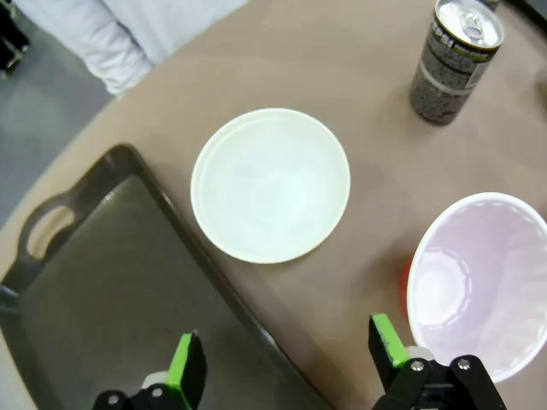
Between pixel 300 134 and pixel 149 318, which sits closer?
pixel 300 134

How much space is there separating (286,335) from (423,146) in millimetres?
197

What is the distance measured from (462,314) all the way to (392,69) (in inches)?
9.19

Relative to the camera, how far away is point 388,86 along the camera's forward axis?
26.5 centimetres

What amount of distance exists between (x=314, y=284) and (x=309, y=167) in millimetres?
90

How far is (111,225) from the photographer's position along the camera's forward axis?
0.28 metres

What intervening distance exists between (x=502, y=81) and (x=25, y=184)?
6.697 feet

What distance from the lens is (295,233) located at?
0.20 m

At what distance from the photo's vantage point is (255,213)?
9.68 inches

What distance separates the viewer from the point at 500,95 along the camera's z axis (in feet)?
0.81

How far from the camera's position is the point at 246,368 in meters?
0.23

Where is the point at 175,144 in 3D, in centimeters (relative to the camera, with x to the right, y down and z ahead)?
(-9.4, -6.3, 28.5)

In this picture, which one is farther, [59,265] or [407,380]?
[59,265]

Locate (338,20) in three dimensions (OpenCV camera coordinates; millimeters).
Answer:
(72, -208, 292)

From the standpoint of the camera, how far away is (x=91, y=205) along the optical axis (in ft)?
0.93

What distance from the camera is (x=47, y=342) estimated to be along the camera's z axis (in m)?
0.26

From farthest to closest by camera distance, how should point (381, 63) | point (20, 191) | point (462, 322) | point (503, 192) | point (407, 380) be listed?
point (20, 191), point (381, 63), point (503, 192), point (462, 322), point (407, 380)

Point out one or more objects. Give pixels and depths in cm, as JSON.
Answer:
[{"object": "red cup", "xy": [478, 282], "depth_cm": 20.3}, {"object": "bowl", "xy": [269, 184], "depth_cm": 25.1}]
